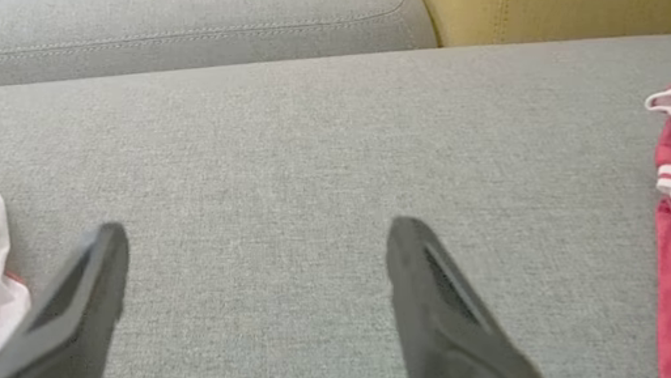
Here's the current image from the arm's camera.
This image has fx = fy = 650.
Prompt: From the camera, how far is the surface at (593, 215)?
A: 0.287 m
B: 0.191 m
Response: A

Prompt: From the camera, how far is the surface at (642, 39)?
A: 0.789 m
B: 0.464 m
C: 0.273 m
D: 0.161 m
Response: B

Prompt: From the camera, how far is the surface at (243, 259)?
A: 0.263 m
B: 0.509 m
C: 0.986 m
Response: A

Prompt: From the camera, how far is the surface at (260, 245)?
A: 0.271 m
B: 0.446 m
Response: A

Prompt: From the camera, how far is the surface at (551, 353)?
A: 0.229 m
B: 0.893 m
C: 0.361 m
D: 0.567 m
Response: A

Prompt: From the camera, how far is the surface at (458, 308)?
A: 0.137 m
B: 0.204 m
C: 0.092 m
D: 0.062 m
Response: C

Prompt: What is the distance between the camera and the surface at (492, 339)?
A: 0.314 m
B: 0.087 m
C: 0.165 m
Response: B

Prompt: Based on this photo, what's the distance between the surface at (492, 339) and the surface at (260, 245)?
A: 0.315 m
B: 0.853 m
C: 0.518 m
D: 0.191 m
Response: D

